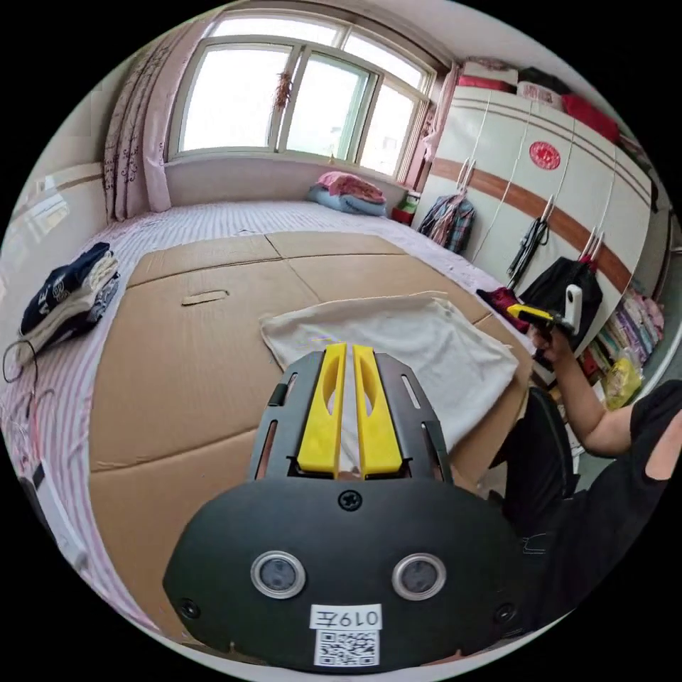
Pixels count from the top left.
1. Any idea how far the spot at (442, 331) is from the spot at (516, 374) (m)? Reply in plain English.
The segment joining the spot at (442, 331) and the spot at (516, 374) has a length of 0.421 m.
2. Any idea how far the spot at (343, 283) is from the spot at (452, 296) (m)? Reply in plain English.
The segment joining the spot at (343, 283) and the spot at (452, 296) has a length of 0.667 m.
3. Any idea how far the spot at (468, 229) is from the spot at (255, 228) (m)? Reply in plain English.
The segment joining the spot at (468, 229) and the spot at (255, 228) has a length of 3.170 m.
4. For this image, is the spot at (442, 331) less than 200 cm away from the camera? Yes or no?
yes
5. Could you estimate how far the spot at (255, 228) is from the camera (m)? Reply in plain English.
The spot at (255, 228) is at a depth of 1.245 m.
